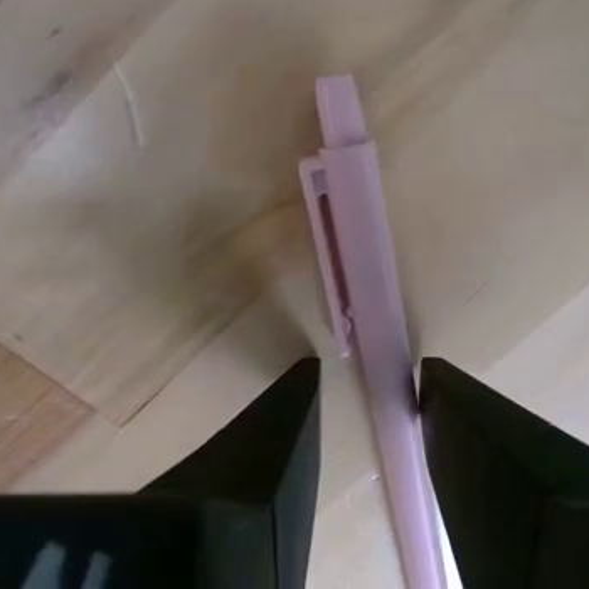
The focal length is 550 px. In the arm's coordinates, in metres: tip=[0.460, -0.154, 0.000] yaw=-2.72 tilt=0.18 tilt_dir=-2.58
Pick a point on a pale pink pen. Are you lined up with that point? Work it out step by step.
Pale pink pen: at (364, 271)
Spot straight below the gripper: (373, 370)
Error right in the image ≈ -0.002 m
Error up in the image ≈ 0.022 m
Image right, in the arm's axes = (cos(yaw), sin(yaw)) = (cos(-2.72), sin(-2.72)) = (-0.912, -0.409)
Image up, in the arm's axes = (-sin(yaw), cos(yaw)) = (0.409, -0.912)
Move = error right × image right + error up × image up = -0.002 × (-0.912, -0.409) + 0.022 × (0.409, -0.912) = (0.011, -0.019) m
Target = tip + move = (0.460, -0.154) + (0.011, -0.019) = (0.471, -0.173) m
Distance to move = √(0.011² + (-0.019)²) = 0.022 m
Lined up (within 0.02 m)? 0.022 ≥ 0.02, so no
